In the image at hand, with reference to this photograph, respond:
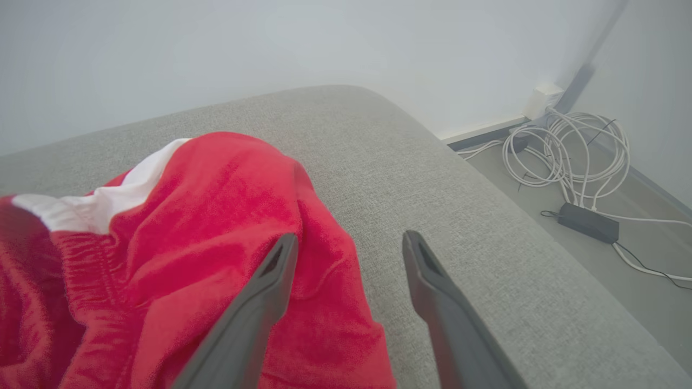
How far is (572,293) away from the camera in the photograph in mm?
148

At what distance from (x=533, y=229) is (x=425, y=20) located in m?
0.364

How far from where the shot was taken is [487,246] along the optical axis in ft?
0.539

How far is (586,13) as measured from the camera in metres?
0.428

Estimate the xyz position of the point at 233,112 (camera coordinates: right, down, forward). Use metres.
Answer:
(-0.108, -0.099, 0.255)

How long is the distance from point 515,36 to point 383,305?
528 millimetres

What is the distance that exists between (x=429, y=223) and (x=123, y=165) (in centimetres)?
22.9

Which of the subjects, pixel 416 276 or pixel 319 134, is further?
pixel 319 134

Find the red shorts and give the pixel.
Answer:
[205,215]

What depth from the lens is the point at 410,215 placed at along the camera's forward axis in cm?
17.7

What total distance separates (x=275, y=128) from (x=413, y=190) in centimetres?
13.4

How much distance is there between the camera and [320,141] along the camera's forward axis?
0.226 meters

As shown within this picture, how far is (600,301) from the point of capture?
146 millimetres

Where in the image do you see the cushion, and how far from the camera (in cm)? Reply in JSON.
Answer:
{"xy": [432, 179], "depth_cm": 20.1}

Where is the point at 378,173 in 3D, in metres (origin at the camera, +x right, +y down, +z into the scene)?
(0.024, -0.031, 0.202)

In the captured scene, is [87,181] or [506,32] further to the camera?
[506,32]

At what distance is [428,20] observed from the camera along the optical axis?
388 mm

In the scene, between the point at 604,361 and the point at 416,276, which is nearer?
the point at 416,276

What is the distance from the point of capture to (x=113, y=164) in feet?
0.654
